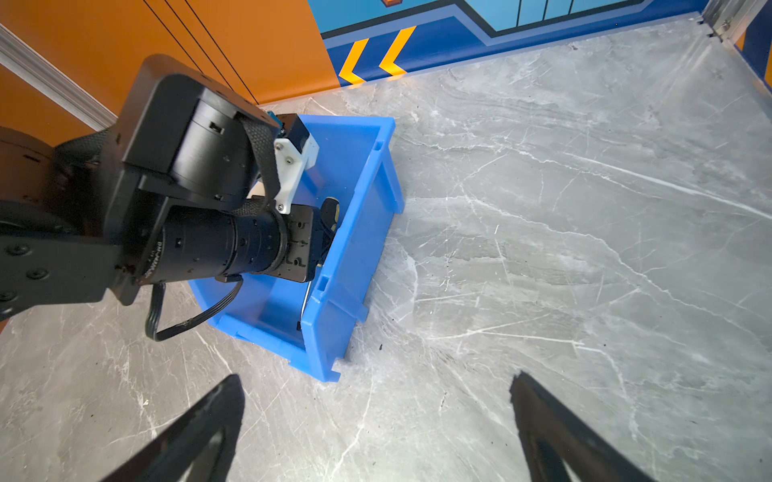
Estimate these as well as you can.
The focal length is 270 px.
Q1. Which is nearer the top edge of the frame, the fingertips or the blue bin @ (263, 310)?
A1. The blue bin @ (263, 310).

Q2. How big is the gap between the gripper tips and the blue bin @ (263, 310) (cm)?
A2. Approximately 29.1 cm.

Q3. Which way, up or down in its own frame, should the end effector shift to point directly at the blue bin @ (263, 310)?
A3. Down.

